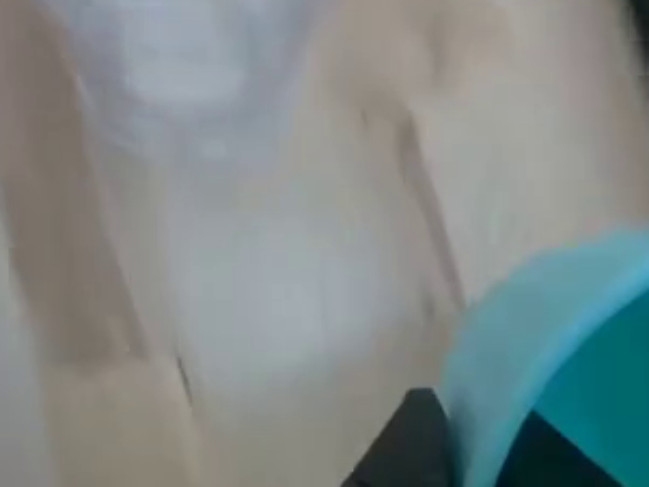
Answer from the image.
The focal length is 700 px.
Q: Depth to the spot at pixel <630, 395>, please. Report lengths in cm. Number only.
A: 13.7
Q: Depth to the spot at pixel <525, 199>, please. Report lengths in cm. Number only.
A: 24.1
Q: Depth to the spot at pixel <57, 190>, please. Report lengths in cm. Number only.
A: 21.4
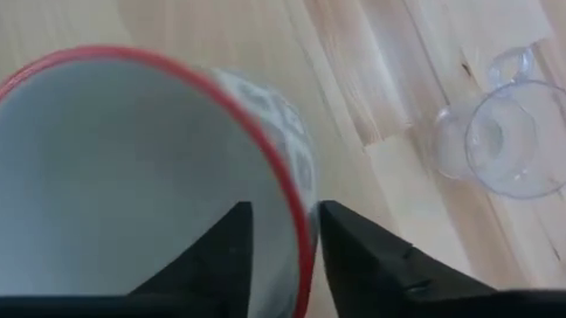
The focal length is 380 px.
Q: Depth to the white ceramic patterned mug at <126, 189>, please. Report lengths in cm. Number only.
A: 12.6
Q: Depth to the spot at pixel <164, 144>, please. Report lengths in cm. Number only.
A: 12.3
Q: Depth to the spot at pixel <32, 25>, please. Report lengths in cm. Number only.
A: 18.8
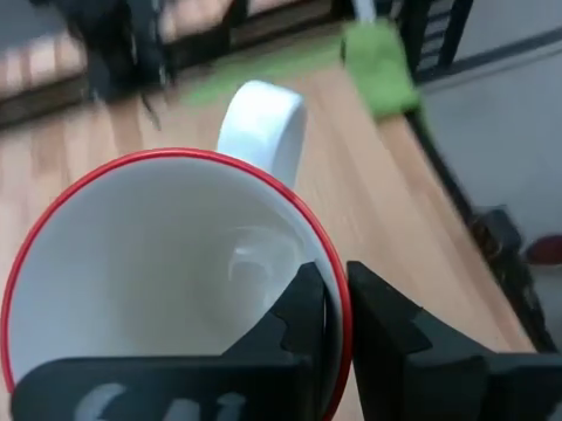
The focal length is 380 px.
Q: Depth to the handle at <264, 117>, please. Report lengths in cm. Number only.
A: 9.9
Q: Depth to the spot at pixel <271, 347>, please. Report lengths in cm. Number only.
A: 6.1
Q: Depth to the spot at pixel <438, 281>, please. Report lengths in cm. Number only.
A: 28.0
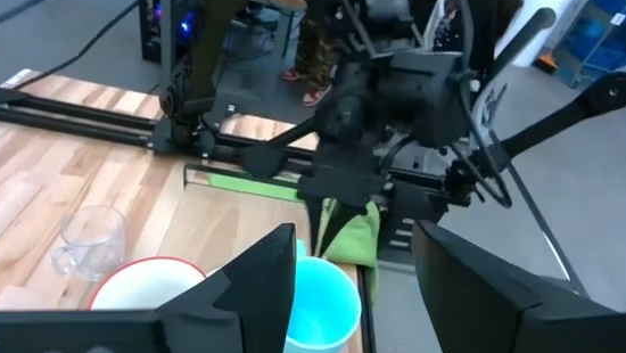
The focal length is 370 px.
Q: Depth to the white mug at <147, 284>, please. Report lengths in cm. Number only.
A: 28.0
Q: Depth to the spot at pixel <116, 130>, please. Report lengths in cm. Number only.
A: 74.9
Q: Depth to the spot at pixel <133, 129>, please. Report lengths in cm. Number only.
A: 77.1
